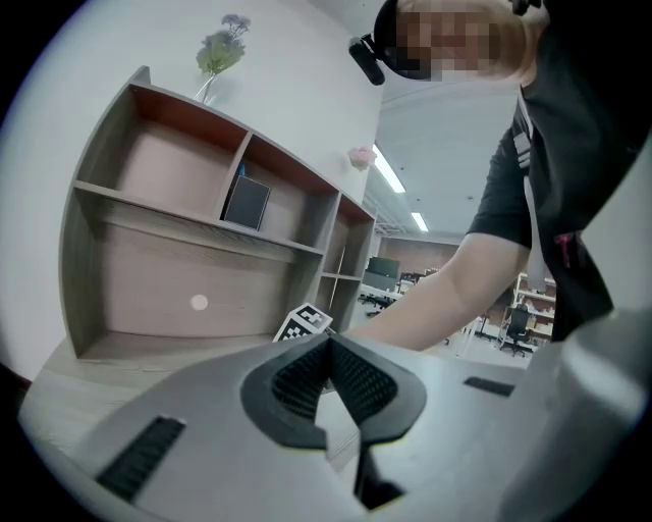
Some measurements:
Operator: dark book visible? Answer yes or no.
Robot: Yes
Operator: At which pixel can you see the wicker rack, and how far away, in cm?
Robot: The camera can't see the wicker rack from here.
